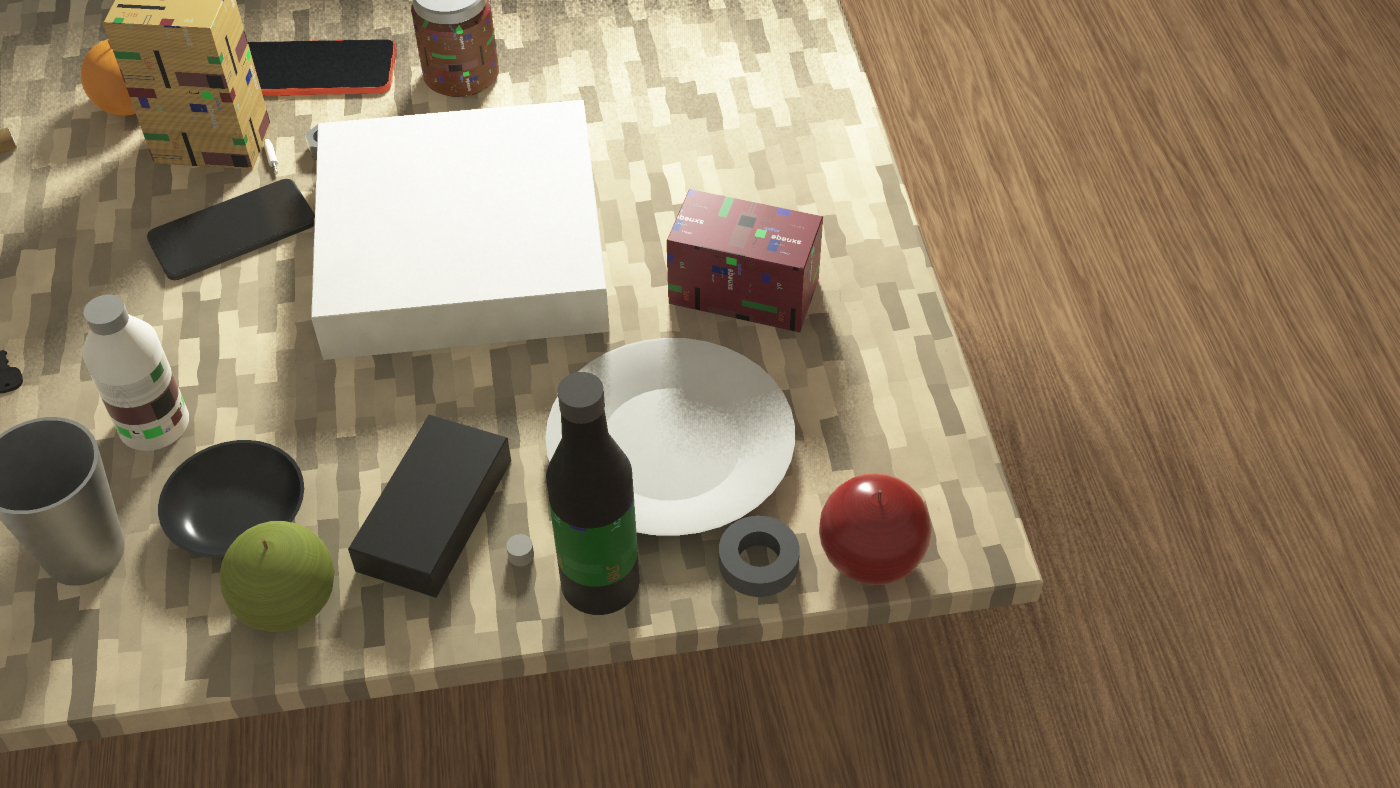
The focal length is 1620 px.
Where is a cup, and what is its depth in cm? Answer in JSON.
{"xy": [43, 478], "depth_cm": 122.4}
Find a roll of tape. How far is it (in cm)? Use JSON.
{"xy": [754, 575], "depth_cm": 121.2}
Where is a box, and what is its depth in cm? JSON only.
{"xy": [190, 80], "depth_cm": 144.2}
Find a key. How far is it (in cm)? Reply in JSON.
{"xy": [8, 375], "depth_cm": 136.1}
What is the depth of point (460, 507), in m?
1.24
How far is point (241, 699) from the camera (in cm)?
117.4
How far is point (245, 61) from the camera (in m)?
1.48
